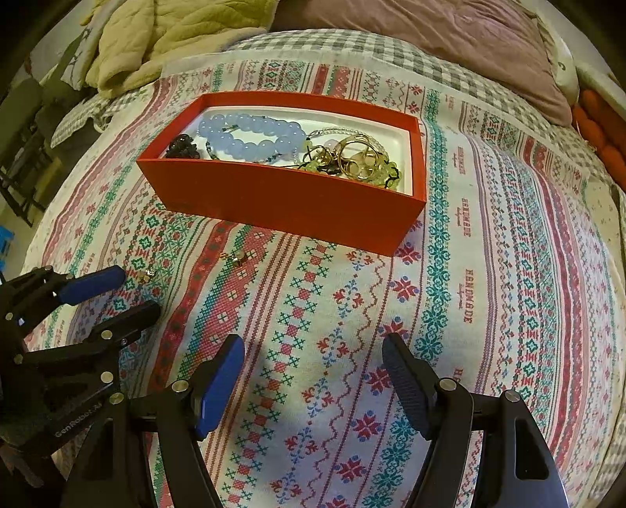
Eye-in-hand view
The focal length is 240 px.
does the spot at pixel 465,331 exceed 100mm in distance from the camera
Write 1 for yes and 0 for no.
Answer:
1
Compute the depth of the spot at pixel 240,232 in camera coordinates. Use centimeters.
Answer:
Approximately 16.0cm.
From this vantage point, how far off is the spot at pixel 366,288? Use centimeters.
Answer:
The spot at pixel 366,288 sits about 14.5cm away.
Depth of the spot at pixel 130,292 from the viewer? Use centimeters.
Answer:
Roughly 14.2cm.
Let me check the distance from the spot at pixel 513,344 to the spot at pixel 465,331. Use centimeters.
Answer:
The distance is about 4.7cm.
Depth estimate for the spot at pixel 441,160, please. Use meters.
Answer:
That's 0.194m.
